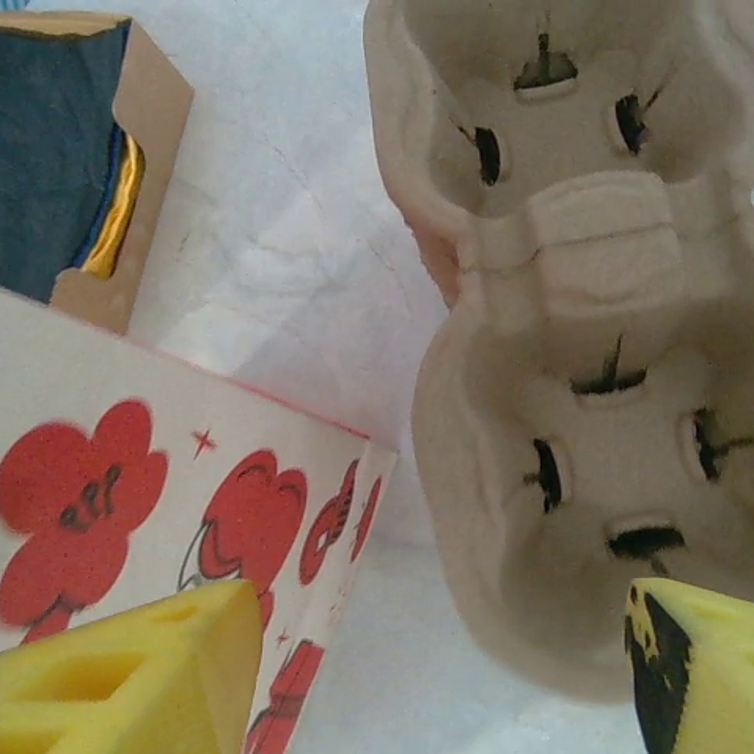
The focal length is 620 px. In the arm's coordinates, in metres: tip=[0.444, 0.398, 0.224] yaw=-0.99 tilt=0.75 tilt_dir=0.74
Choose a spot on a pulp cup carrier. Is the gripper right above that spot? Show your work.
Pulp cup carrier: at (643, 424)
Going straight down, the gripper lands at: (472, 594)
Error right in the picture ≈ 0.048 m
Error up in the picture ≈ 0.044 m
Picture right, in the arm's axes = (cos(yaw), sin(yaw)) = (cos(-0.99), sin(-0.99)) = (0.549, -0.836)
Picture up, in the arm's axes = (-sin(yaw), cos(yaw)) = (0.836, 0.549)
Move = error right * picture right + error up * picture up = 0.048 * (0.549, -0.836) + 0.044 * (0.836, 0.549) = (0.063, -0.016) m
Goal = tip + move = (0.444, 0.398) + (0.063, -0.016) = (0.507, 0.382) m
Length of the move = sqrt(0.063^2 + (-0.016)^2) = 0.065 m
Lined up (within 0.02 m)? 0.065 >= 0.02, so no
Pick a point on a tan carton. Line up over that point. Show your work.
Tan carton: at (156, 126)
Going straight down, the gripper lands at: (472, 594)
Error right in the picture ≈ -0.187 m
Error up in the picture ≈ 0.249 m
Picture right, in the arm's axes = (cos(yaw), sin(yaw)) = (cos(-0.99), sin(-0.99)) = (0.549, -0.836)
Picture up, in the arm's axes = (-sin(yaw), cos(yaw)) = (0.836, 0.549)
Move = error right * picture right + error up * picture up = -0.187 * (0.549, -0.836) + 0.249 * (0.836, 0.549) = (0.106, 0.293) m
Goal = tip + move = (0.444, 0.398) + (0.106, 0.293) = (0.550, 0.691) m
Length of the move = sqrt(0.106^2 + 0.293^2) = 0.312 m
Lined up to begin with (within 0.02 m)? 0.312 >= 0.02, so no
